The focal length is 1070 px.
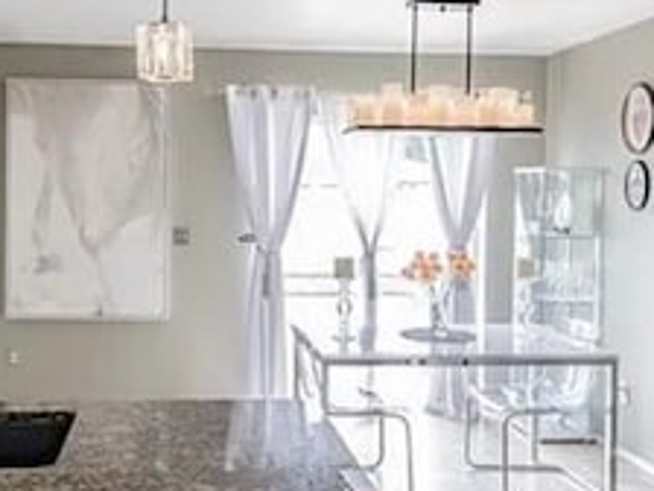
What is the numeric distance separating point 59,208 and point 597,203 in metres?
3.14

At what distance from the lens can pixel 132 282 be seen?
6.50 metres

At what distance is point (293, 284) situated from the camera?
22.3 ft

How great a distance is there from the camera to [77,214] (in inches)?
252

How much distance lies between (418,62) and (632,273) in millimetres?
1923

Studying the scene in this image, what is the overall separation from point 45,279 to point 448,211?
2544mm

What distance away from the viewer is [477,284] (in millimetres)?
7082

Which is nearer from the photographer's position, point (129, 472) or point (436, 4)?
point (129, 472)

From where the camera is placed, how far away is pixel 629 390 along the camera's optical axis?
6.01 meters

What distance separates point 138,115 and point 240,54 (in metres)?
0.74

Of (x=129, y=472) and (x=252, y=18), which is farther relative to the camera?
(x=252, y=18)

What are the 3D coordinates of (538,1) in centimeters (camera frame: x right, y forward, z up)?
(99, 519, 116)

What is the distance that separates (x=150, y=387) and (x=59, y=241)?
106cm

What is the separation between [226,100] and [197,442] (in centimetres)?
450

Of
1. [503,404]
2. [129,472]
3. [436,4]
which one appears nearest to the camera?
[129,472]

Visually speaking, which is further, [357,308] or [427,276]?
[357,308]

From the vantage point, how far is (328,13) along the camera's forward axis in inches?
215

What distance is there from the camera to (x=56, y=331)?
648cm

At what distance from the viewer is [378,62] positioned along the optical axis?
6779 mm

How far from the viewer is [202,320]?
6618 mm

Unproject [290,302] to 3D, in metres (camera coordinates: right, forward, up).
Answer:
(-0.24, 6.79, -0.36)

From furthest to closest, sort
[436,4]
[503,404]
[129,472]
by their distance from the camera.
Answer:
[503,404], [436,4], [129,472]

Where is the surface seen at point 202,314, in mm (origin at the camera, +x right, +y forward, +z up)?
(-778, 6618, -423)
